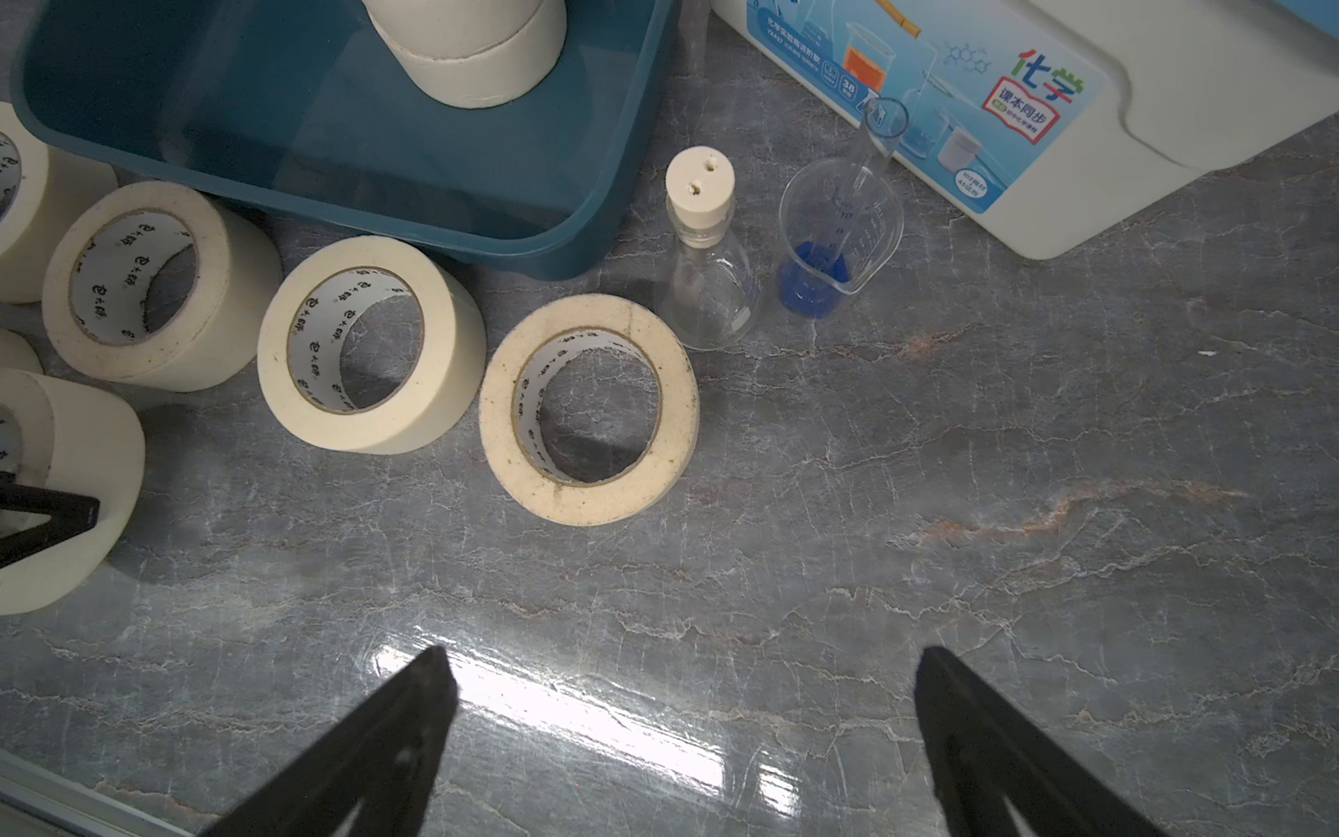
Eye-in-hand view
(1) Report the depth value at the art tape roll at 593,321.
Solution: 0.259 m
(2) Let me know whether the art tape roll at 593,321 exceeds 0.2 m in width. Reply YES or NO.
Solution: NO
